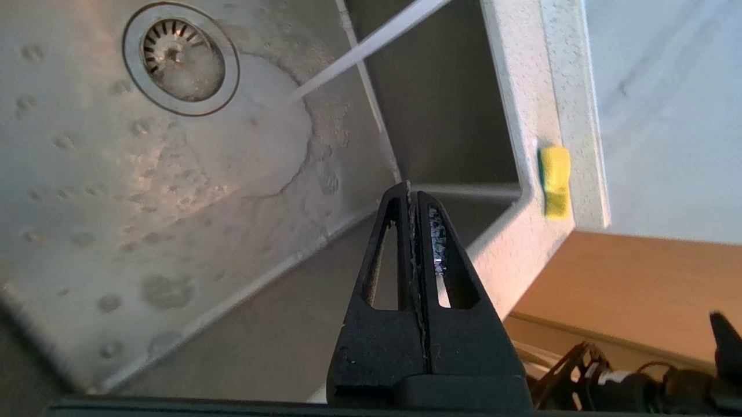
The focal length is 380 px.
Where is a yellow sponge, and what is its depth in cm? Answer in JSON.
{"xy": [555, 179], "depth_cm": 49.8}
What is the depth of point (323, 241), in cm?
55.5
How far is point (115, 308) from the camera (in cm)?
38.9
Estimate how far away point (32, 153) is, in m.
0.35
